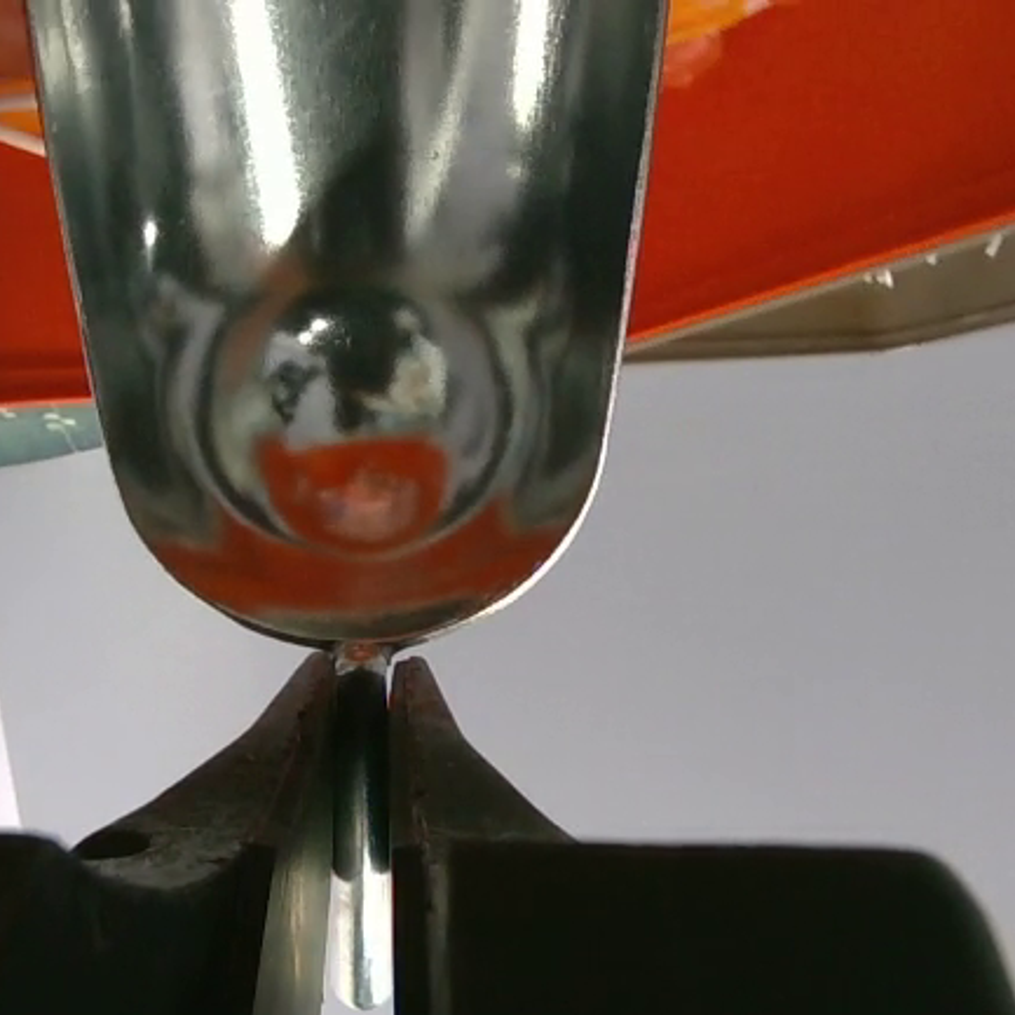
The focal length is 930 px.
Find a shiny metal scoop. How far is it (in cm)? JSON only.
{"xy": [348, 216], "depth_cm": 9.0}
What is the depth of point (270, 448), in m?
0.102
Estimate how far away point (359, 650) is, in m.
0.116
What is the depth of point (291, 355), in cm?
9.6
